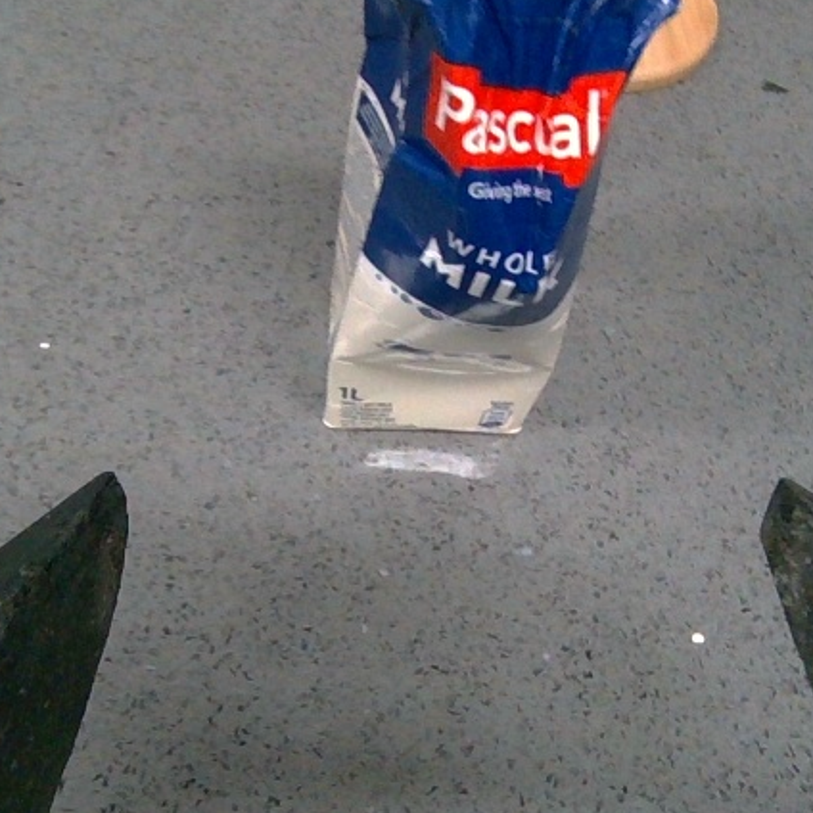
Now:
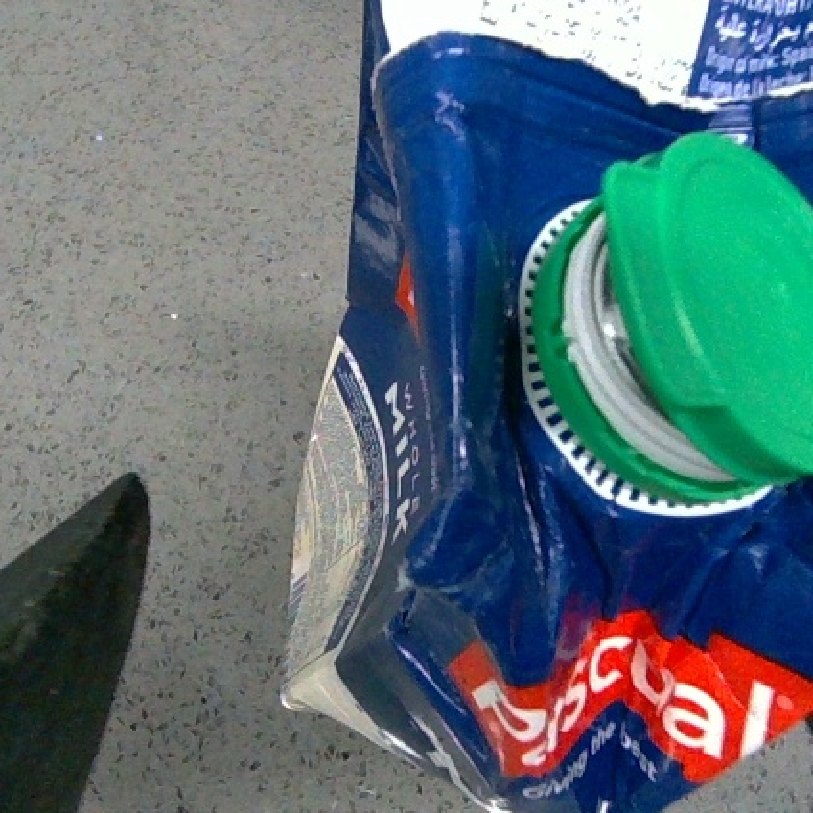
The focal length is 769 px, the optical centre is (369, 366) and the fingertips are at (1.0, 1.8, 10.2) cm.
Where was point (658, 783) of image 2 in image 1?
[554, 203]
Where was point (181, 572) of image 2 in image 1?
[241, 337]
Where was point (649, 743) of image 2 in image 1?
[547, 180]
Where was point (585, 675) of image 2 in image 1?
[504, 127]
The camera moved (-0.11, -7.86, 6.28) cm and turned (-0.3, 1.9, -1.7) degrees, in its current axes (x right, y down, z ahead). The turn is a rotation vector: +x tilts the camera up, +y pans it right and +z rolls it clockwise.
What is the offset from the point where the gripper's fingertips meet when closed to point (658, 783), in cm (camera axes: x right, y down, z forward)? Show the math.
In image 1: (554, 203)
Lens distortion: small
Without the rotation = (554, 203) rotated by (0.3, -1.9, 1.7) degrees = (532, 205)
Disparity in y = 205 − 783 = -578 px
Pixels from centre = 205 − 366 = -161 px
Depth = (focal length × move down − pixels from centre × move ahead) / disparity = (769 × (-7.86) − (-161) × 6.28) / (-578) = (-6044.34 − (-1011.08)) / (-578) = -5033.26 / (-578) = 8.7 cm
Right of the camera = (x − centre x) × depth / focal length = (658 − 369) × 8.7 / 769 = 3.3 cm
Down from the camera = (y − centre y) × depth / focal length = (783 − 366) × 8.7 / 769 = 4.7 cm
Offset = (right, down, depth) − fingertips = (3.3, 4.7, 8.7) − (1.0, 1.8, 10.2) = (2.3, 2.9, -1.5) cm
Would the fingertips close on that exact spot? maybe
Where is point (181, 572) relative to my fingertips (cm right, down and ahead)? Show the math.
In image 1: (241, 337)
Lens distortion: small
Without the rotation = (241, 337) rotated by (0.3, -1.9, 1.7) degrees = (216, 329)
Disparity in y = 329 − 572 = -243 px
Pixels from centre = 329 − 366 = -37 px
Depth = (focal length × move down − pixels from centre × move ahead) / disparity = (769 × (-7.86) − (-37) × 6.28) / (-243) = (-6044.34 − (-232.36)) / (-243) = -5811.98 / (-243) = 23.9 cm
Right of the camera = (x − centre x) × depth / focal length = (181 − 369) × 23.9 / 769 = -5.8 cm
Down from the camera = (y − centre y) × depth / focal length = (572 − 366) × 23.9 / 769 = 6.4 cm
Offset = (right, down, depth) − fingertips = (-5.8, 6.4, 23.9) − (1.0, 1.8, 10.2) = (-6.8, 4.6, 13.7) cm
Would the fingertips close on that exact spot? no
